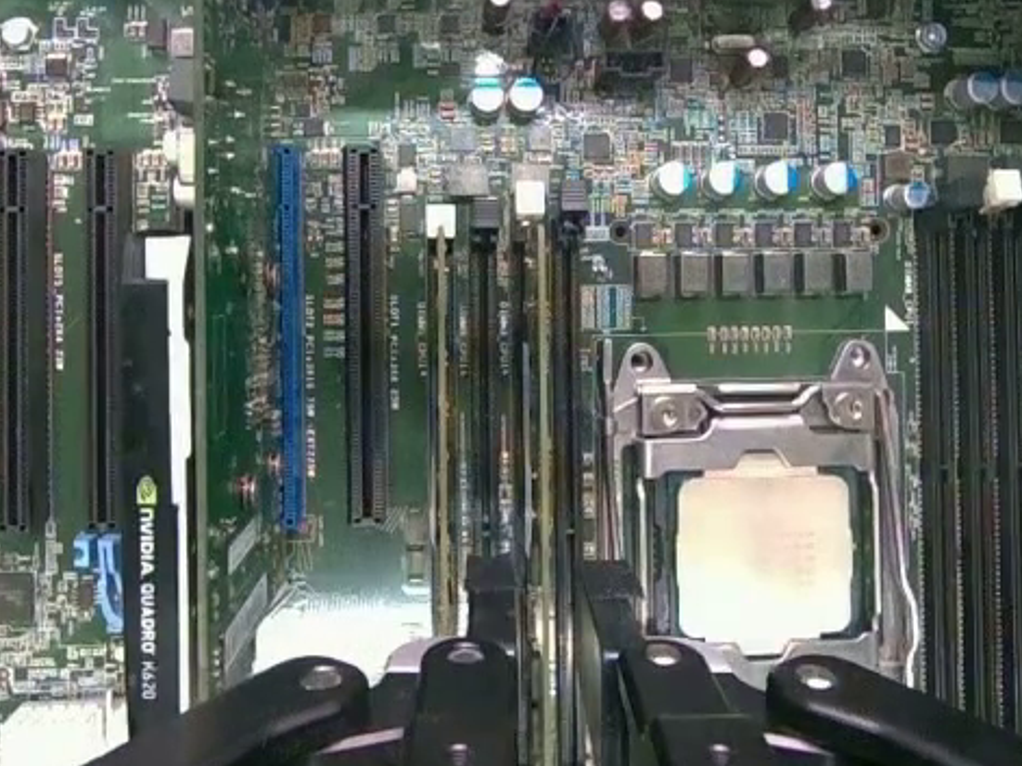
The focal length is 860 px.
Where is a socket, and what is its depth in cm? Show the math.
Position in the image: (760, 552)
Opposite edges: (617, 519), (900, 497)
Span in pixels = sqrt((900 - 617)^2 + (519 - 497)^2) = 284 px
Physical span: about 7.1 cm
Distance = focal length * physical span / span in pixels = 860 * 7.1 / 284 = 21.5 cm
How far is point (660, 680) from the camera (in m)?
0.101
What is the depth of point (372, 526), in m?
0.210
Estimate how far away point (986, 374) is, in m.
0.216
